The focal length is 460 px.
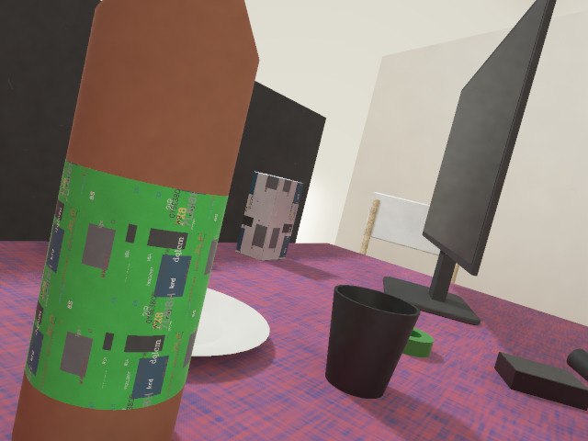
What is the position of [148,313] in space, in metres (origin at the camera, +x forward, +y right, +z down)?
(0.229, -0.072, 0.046)

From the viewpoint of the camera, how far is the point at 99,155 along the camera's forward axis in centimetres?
21.7

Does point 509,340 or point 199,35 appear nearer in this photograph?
point 199,35

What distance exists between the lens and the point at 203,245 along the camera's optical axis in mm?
244

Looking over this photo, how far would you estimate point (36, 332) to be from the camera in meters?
0.237

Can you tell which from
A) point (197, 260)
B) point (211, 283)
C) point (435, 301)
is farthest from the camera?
point (435, 301)

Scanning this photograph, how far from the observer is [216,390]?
35.7cm

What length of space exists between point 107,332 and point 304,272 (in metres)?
0.677

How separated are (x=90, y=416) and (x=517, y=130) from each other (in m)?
0.558

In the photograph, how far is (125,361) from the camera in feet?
0.749

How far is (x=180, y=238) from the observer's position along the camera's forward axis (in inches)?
9.07

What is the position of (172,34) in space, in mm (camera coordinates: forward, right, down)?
(210, -56, -85)

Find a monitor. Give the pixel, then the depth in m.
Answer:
(477,164), 0.732 m

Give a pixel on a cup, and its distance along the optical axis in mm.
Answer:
[367, 339], 393 mm

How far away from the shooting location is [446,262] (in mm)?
872

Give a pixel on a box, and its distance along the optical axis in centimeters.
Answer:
[269,217], 88.8 centimeters

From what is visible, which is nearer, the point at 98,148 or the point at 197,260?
the point at 98,148

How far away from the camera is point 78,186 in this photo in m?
0.222

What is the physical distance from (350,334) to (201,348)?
0.424 ft

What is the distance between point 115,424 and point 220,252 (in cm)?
65.7
